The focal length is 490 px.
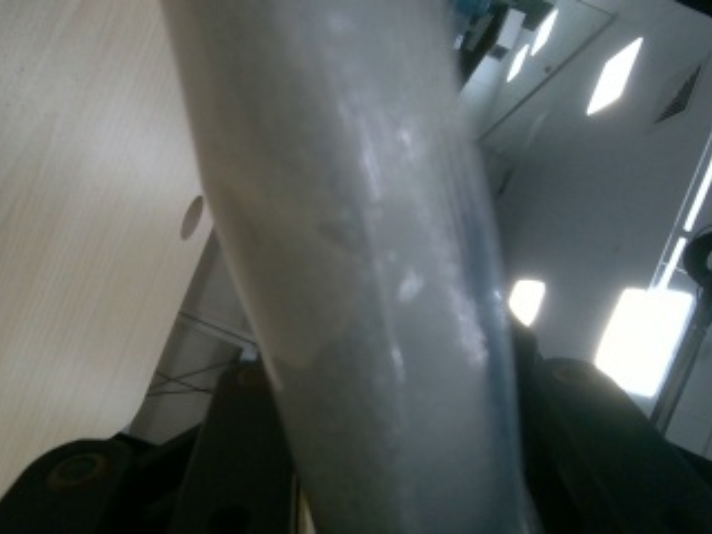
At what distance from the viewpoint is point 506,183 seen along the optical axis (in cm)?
407.1

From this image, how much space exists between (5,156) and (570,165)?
3907mm

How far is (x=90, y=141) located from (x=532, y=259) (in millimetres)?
3729

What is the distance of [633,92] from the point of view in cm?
336.6

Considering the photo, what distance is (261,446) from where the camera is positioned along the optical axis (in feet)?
0.208

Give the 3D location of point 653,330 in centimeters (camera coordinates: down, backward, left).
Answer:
(36.6, -281.9, -170.7)

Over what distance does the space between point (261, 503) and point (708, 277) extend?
10.276 ft

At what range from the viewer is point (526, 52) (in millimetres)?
3992

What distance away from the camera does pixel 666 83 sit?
3.190 m

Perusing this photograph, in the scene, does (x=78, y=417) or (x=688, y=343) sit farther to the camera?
(x=688, y=343)

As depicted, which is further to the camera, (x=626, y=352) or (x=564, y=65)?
(x=564, y=65)

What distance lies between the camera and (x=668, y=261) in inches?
112.21

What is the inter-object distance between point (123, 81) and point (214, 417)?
28.5cm

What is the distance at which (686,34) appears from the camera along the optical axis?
3188 millimetres

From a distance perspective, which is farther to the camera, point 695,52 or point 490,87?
point 490,87

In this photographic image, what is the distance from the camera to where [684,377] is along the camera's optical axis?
2688 mm

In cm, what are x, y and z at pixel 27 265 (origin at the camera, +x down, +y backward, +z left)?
(-0.1, -27.4, 19.1)
